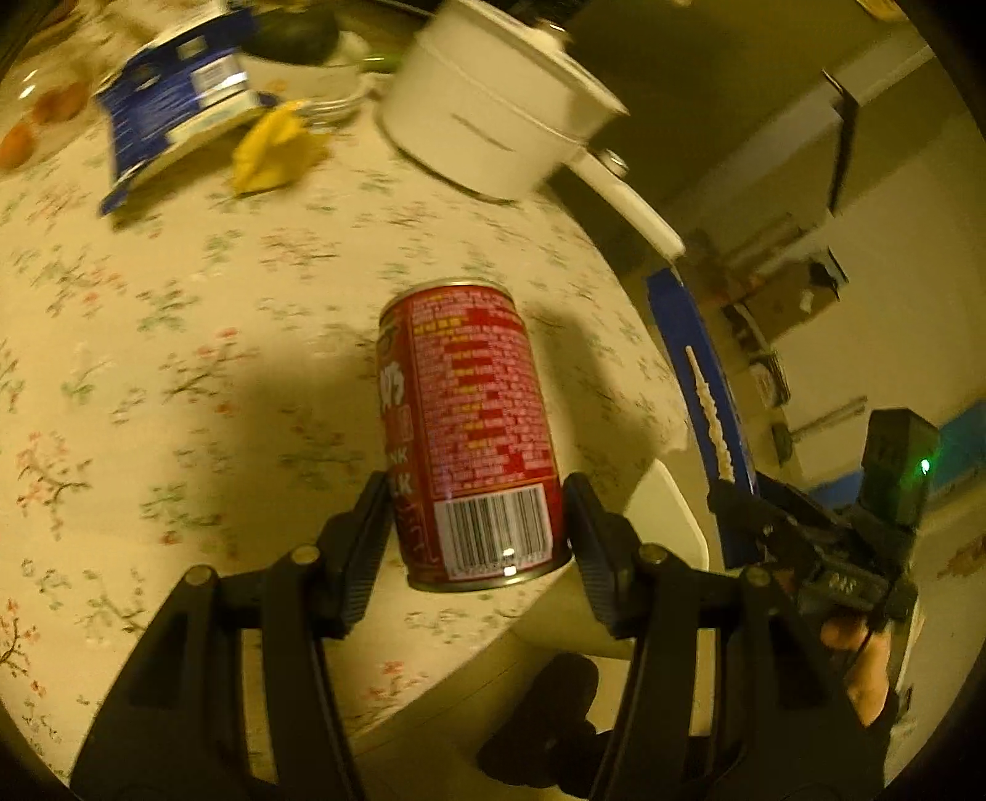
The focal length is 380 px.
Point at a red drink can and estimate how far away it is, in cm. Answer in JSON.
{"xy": [472, 432], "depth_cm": 9.4}
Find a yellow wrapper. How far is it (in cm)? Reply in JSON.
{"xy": [275, 148], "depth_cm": 18.8}
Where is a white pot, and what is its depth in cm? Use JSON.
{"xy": [493, 105], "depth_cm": 26.2}
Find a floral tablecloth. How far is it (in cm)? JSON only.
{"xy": [185, 370], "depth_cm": 15.5}
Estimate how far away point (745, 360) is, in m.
2.106
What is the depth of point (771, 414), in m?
2.049
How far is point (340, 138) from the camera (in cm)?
29.0
